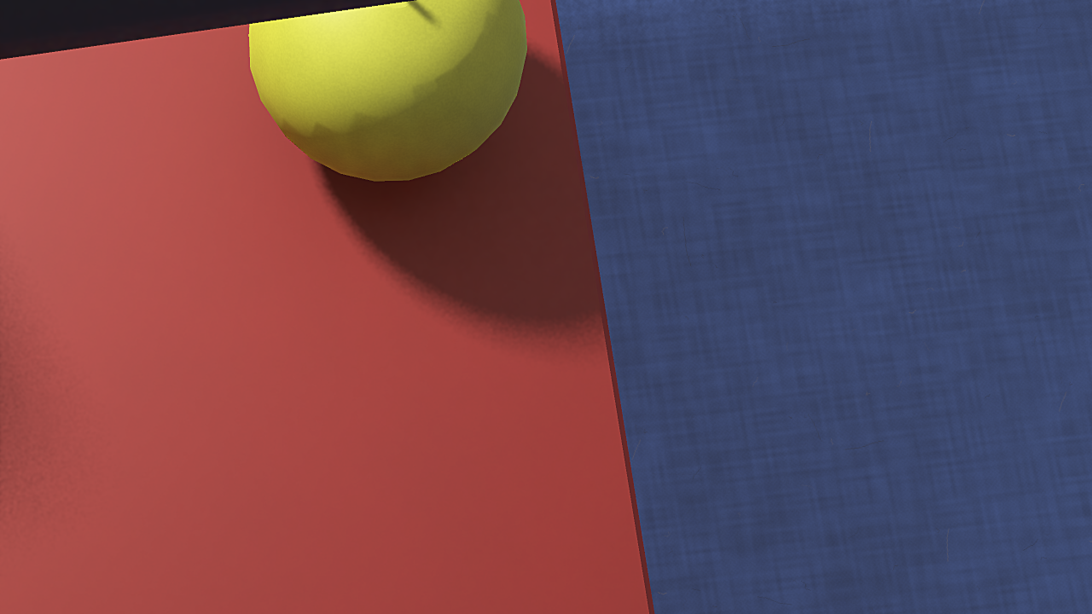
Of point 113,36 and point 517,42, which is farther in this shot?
point 517,42

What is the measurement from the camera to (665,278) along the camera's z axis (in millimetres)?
1924

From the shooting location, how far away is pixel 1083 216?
6.436ft

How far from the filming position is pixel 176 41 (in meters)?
1.118

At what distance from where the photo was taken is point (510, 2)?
1.068m

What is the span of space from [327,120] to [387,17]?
0.036 metres

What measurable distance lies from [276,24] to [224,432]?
12.4cm

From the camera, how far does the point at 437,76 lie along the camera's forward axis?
1047 mm

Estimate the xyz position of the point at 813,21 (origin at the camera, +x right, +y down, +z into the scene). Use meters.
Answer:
(0.148, -0.157, 1.983)

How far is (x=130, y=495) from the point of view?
106.8 cm

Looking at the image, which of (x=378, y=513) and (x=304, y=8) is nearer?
(x=304, y=8)

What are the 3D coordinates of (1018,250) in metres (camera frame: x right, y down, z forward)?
(0.256, -0.031, 1.951)

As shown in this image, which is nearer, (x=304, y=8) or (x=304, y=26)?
(x=304, y=8)

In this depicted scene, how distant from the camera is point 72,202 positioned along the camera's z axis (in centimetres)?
109.7

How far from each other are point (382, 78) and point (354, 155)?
1.17 inches

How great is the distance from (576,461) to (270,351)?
98 mm

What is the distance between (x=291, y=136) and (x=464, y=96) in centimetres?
5.7

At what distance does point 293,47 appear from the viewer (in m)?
1.051

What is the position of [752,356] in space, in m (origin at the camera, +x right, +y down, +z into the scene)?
(0.110, 0.026, 1.915)

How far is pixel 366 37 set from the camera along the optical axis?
3.423 feet

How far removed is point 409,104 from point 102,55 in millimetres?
119
